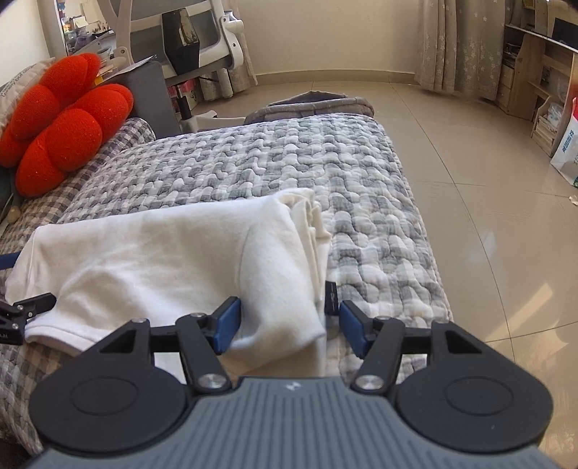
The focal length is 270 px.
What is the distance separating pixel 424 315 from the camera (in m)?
0.168

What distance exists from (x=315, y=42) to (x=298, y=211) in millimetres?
2031

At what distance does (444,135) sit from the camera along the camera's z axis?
43.87 inches

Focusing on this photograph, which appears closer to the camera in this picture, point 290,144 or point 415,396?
point 415,396

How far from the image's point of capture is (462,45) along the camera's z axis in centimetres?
119.2

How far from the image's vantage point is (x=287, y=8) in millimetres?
1406

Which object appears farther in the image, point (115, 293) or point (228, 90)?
point (228, 90)

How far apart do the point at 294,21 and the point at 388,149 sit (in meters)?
1.880

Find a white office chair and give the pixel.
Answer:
(202, 39)

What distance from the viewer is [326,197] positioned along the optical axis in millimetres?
247

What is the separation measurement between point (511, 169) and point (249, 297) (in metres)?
1.341

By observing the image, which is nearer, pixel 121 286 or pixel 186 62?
pixel 121 286

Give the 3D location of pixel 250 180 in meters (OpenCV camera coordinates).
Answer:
(-0.044, -0.063, 0.282)

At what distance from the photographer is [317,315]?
0.129m

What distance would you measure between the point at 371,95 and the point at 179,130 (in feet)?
4.292

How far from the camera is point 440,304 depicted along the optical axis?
17.9cm

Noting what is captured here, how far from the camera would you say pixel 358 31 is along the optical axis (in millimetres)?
1479

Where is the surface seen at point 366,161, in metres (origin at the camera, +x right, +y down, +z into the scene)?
(0.086, -0.089, 0.288)
